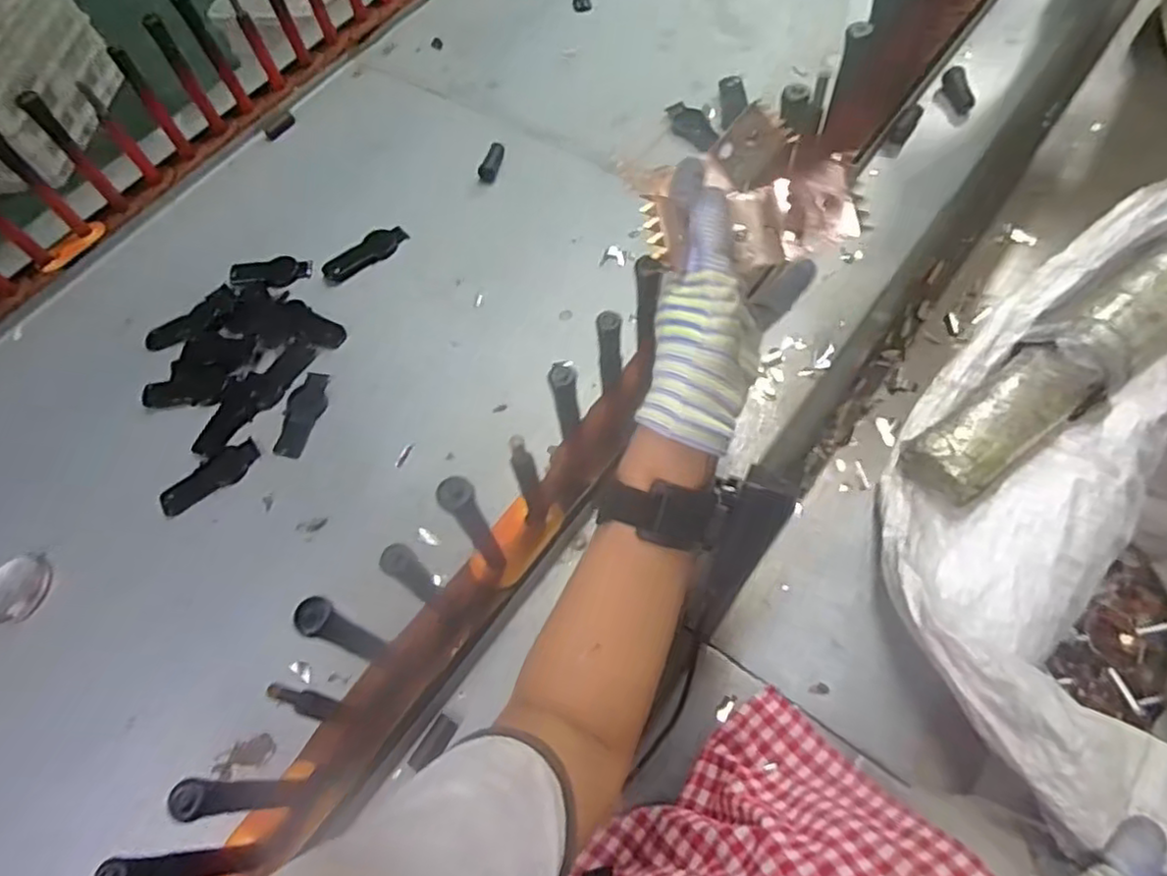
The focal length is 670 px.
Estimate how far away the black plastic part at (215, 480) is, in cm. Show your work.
Edges: (162, 510), (258, 447)
True size ≈ 10.9 cm
Size in the image = √((258 − 162)² + (510 − 447)²) = 115 px
Depth = focal length × true size / size in the image = 670 × 10.9 / 115 = 63.5 cm
